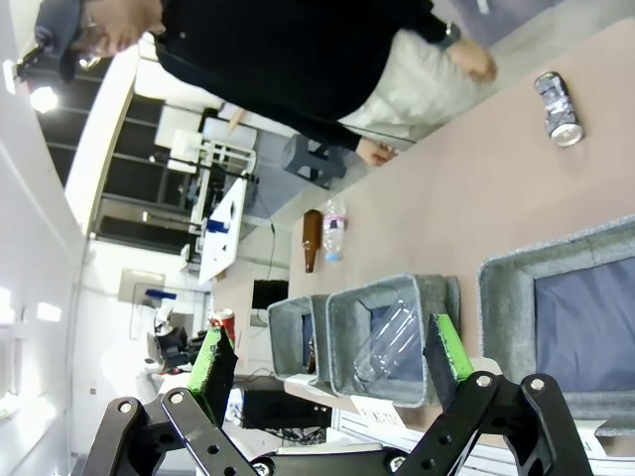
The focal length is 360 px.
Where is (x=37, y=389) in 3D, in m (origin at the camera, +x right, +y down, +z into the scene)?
(-2.887, 1.471, 2.734)

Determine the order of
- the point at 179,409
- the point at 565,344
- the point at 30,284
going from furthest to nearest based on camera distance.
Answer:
the point at 30,284 → the point at 565,344 → the point at 179,409

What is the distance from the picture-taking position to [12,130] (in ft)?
7.163

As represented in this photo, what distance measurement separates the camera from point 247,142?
5.007m

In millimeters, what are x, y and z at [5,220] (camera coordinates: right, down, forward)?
(-2629, -216, 2246)

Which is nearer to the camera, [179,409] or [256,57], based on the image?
[179,409]

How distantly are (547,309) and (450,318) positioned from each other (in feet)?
0.597

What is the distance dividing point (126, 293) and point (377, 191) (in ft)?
17.512

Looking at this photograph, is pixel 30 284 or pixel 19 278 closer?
pixel 19 278

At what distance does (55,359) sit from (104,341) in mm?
1172

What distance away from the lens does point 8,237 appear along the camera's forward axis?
7.645 ft

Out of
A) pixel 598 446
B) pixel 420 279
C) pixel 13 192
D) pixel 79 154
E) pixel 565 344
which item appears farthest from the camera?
pixel 79 154

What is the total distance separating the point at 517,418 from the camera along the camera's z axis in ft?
0.291

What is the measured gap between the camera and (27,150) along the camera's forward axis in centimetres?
257.0

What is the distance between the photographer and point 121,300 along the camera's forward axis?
502.4cm

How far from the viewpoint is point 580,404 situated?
343 mm

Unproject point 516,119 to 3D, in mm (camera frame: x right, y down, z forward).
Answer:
(334, -213, 524)

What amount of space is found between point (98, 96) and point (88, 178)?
1.327m

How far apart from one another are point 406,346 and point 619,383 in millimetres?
422

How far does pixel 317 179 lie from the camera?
298.4 cm

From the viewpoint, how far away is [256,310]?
91.56 inches

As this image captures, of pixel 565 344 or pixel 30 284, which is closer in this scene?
pixel 565 344

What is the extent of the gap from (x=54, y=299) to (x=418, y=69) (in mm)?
4590
